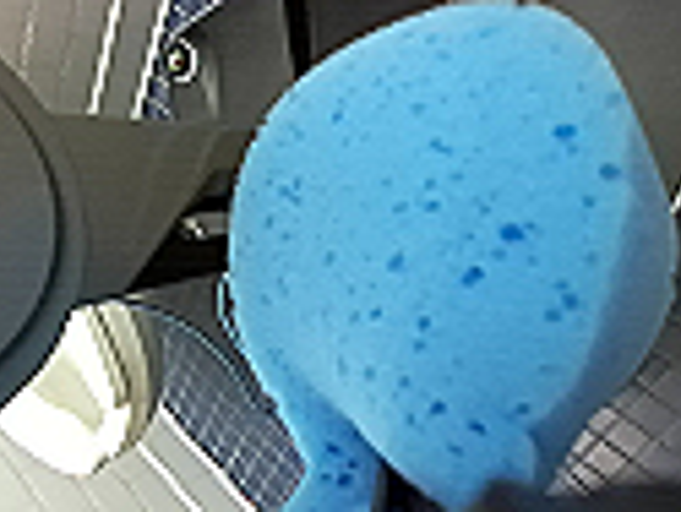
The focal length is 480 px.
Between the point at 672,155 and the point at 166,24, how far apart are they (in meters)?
1.027

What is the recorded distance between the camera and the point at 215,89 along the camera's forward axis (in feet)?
2.092

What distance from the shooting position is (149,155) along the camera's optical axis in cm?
20.1

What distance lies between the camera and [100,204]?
0.607 ft

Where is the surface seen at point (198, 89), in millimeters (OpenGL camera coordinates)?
(-191, 224, -649)

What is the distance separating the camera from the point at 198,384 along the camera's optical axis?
113.4 cm

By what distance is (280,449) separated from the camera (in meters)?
1.018

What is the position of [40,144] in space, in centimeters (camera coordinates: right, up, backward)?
(-9.1, 3.4, -14.6)

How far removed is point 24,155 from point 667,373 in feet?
2.441

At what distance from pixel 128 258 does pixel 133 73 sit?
1.097 meters

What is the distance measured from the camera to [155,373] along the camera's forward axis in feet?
2.225

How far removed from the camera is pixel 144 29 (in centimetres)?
108.1

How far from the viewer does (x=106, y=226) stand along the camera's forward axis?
0.615 ft

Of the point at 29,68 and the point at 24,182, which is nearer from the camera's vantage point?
the point at 24,182

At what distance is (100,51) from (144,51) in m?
0.127

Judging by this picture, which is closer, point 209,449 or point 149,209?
point 149,209

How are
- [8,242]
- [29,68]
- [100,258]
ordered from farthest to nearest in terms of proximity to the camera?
1. [29,68]
2. [100,258]
3. [8,242]

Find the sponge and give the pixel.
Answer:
(454, 258)
